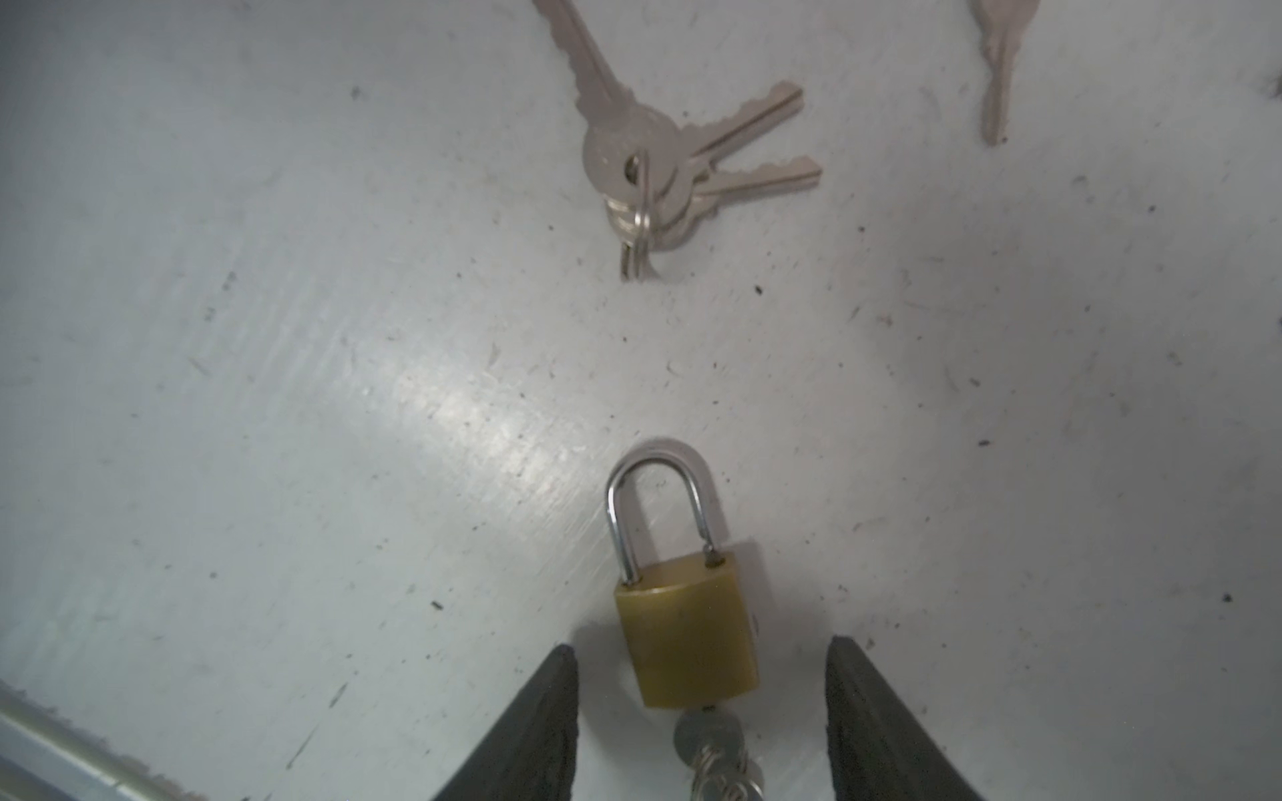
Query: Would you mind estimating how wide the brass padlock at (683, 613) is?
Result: 2.4 cm, roughly.
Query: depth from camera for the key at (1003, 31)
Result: Roughly 8.0 cm from the viewpoint.
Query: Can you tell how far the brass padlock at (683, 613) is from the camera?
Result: I'd say 8.6 cm.
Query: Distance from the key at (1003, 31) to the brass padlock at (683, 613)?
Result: Roughly 11.6 cm.
